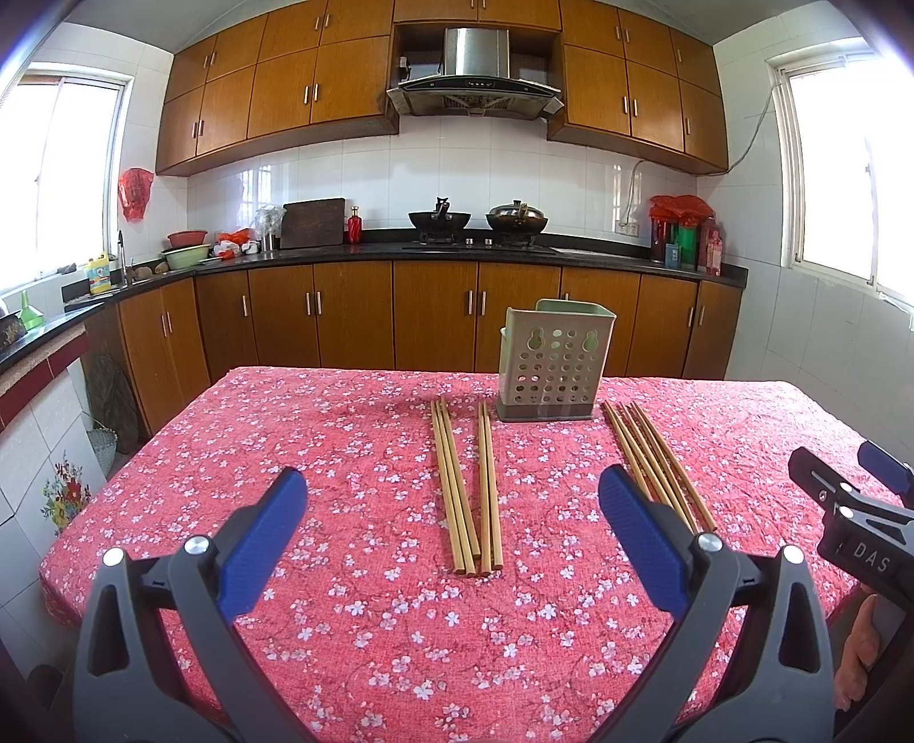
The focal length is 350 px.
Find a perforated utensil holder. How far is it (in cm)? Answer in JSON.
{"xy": [557, 344], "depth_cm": 40.7}
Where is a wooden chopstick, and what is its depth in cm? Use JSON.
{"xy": [680, 470], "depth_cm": 33.0}
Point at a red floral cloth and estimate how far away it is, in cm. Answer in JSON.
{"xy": [379, 646], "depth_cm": 17.1}
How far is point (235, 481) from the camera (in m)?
0.299
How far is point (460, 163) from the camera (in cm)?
184.0
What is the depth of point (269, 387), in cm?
50.2
